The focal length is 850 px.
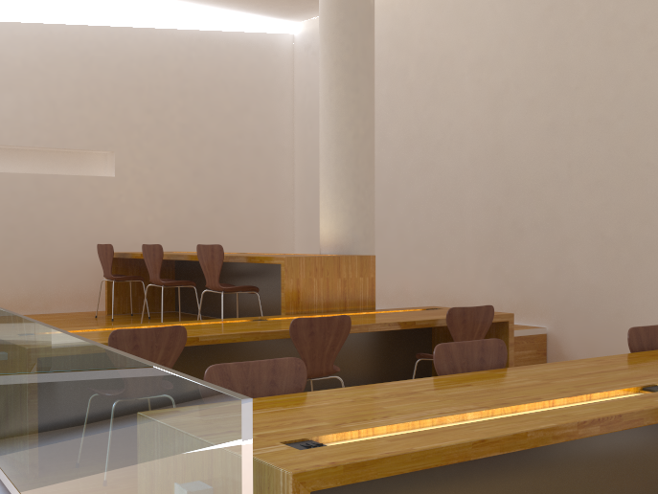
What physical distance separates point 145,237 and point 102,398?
21.3ft

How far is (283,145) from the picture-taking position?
9869 mm

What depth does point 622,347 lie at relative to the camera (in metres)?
6.47

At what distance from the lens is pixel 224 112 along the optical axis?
941 cm

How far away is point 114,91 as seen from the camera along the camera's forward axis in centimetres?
864

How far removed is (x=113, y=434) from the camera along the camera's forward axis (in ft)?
7.94

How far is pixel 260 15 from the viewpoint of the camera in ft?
31.2

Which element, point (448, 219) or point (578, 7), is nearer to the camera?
point (578, 7)

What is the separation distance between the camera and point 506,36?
7360 mm

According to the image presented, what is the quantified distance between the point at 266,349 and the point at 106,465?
2919 mm

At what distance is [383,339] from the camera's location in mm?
5957

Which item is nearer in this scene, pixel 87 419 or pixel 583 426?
pixel 583 426

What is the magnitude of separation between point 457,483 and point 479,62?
605 centimetres

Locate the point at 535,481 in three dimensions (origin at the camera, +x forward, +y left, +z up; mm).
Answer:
(2225, -533, -605)

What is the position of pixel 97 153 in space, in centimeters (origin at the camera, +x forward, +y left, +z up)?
(876, 242, 98)

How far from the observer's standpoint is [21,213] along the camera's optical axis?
26.5 feet

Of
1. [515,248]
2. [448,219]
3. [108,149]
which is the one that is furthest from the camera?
[108,149]

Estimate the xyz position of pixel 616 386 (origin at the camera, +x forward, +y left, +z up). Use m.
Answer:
(2.86, -0.94, -0.46)

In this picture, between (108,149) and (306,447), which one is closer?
(306,447)

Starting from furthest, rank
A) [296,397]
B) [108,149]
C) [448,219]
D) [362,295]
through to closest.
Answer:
[108,149], [448,219], [362,295], [296,397]

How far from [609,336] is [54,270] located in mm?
5151

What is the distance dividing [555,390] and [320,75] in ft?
14.0

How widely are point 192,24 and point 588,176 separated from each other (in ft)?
15.6
